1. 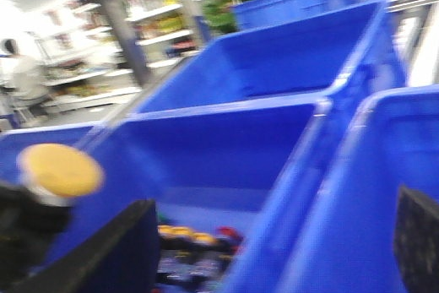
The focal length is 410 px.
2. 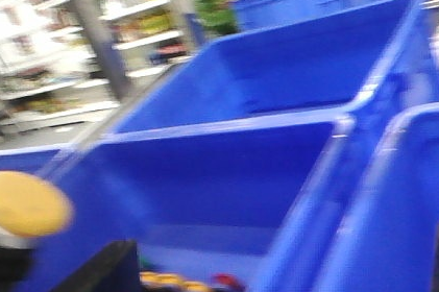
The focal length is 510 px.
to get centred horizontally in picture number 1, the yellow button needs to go right.
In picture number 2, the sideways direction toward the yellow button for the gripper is left.
